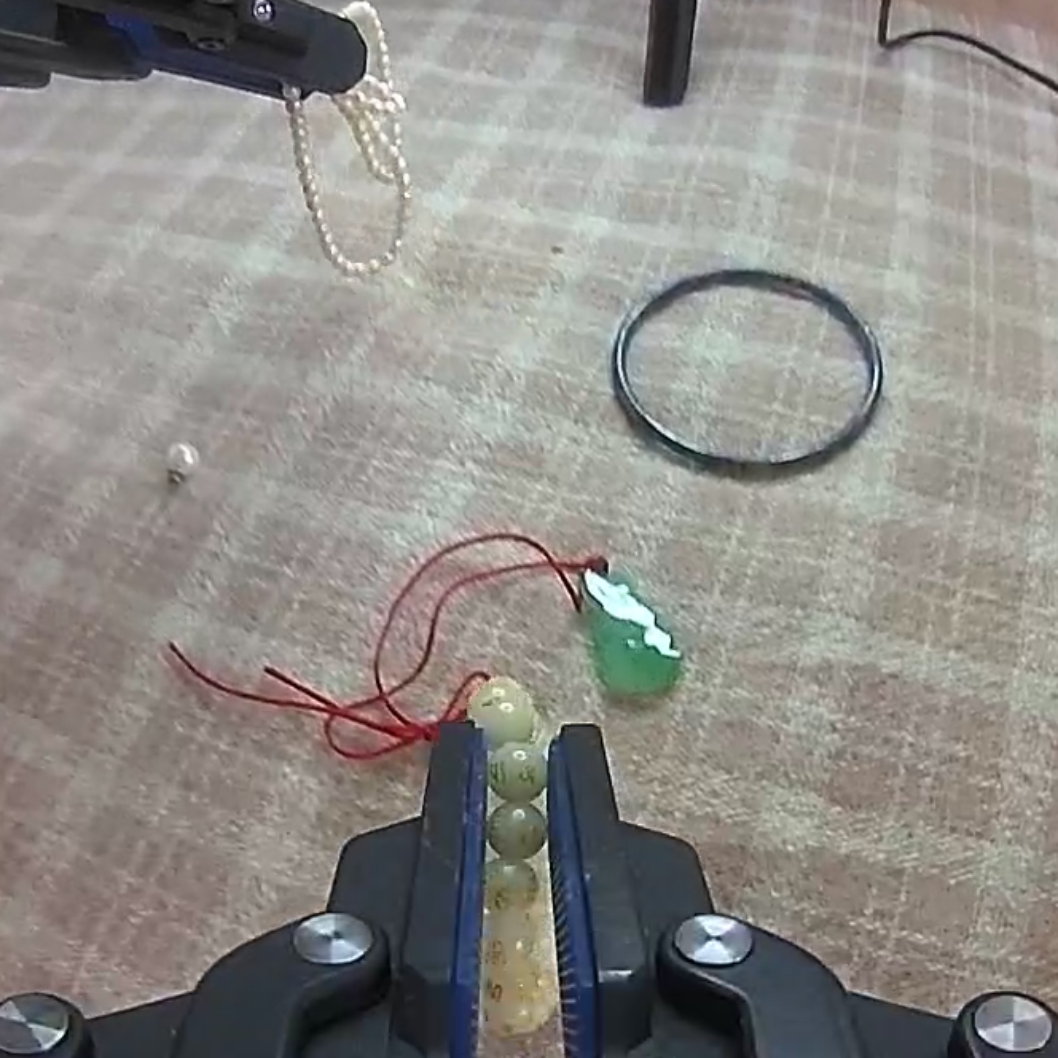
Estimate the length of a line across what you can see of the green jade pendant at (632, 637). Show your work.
Actual span ≈ 2.9 cm
Endpoints: (616, 574), (648, 700)
Apparent span = √((648 − 616)² + (700 − 574)²) = 130 px
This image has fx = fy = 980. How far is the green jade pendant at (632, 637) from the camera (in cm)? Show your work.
Distance from the camera = focal length × actual span ÷ apparent span = 980 × 2.9 ÷ 130 = 21.9 cm
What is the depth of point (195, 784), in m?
0.196
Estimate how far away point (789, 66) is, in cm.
33.8
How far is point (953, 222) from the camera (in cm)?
28.0
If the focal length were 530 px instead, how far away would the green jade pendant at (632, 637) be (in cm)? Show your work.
Distance from the camera = focal length × actual span ÷ apparent span = 530 × 2.9 ÷ 130 = 11.8 cm
